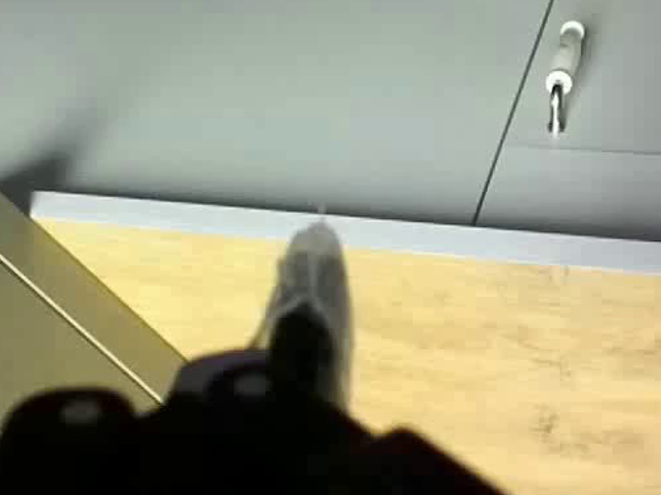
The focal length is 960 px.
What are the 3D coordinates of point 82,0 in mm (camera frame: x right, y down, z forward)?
(-269, -270, 1064)

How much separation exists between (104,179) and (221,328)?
15.1 centimetres

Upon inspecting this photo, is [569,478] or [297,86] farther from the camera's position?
[297,86]

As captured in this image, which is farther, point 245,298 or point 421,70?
point 421,70

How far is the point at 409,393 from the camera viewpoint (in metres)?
0.610

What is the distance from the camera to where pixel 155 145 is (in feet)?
2.432

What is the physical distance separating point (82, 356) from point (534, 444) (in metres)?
0.290

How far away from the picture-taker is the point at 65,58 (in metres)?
0.924

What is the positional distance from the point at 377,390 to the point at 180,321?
0.453ft

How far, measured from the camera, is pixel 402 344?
1.933ft

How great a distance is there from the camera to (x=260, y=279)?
606 millimetres

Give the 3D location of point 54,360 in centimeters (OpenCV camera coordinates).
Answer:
(-16.9, 6.9, 61.3)

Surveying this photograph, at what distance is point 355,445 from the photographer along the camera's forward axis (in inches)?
3.86

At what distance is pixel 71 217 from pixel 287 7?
41.0 centimetres

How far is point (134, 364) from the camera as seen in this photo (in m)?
0.644

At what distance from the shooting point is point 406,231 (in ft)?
1.871

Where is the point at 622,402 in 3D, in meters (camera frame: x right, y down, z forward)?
(0.171, 0.091, 0.559)

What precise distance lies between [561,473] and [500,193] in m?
0.182

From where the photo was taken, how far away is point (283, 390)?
0.381 ft

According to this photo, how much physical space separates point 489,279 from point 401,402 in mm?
120

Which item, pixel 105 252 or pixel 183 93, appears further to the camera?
pixel 183 93
